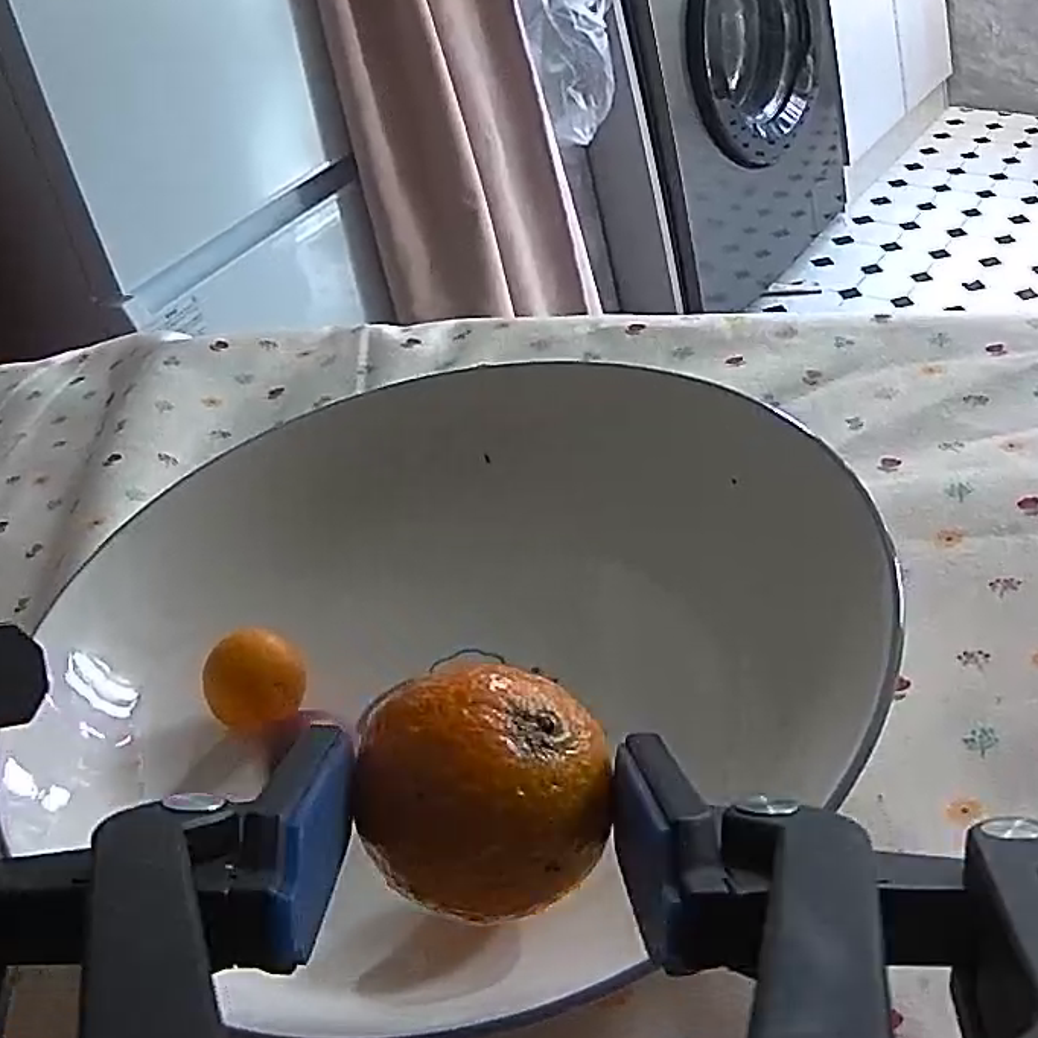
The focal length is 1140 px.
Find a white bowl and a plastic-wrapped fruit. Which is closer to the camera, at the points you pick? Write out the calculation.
White bowl: at (647, 539), depth ≈ 28.3 cm
Plastic-wrapped fruit: at (477, 766), depth ≈ 12.2 cm
Comparison: 12.2 < 28.3
Closer to the camera: plastic-wrapped fruit
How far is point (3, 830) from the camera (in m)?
0.210
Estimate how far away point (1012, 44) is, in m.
2.241
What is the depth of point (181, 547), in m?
0.298
